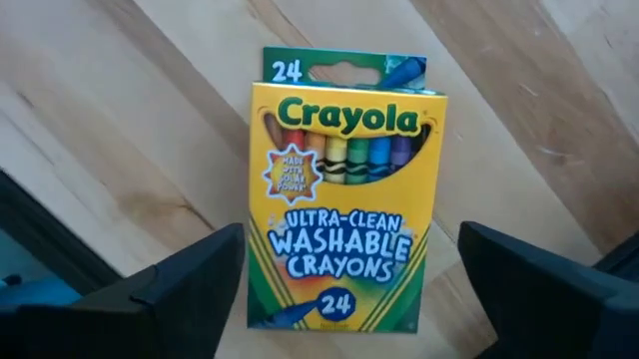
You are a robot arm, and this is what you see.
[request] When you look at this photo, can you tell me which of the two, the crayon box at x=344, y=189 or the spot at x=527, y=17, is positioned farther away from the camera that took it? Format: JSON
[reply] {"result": "spot at x=527, y=17"}
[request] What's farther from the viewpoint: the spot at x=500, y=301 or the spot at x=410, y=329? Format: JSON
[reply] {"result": "spot at x=410, y=329"}
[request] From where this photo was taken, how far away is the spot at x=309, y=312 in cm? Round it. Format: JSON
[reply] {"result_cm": 13}
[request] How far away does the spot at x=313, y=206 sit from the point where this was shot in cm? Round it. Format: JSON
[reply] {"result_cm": 12}
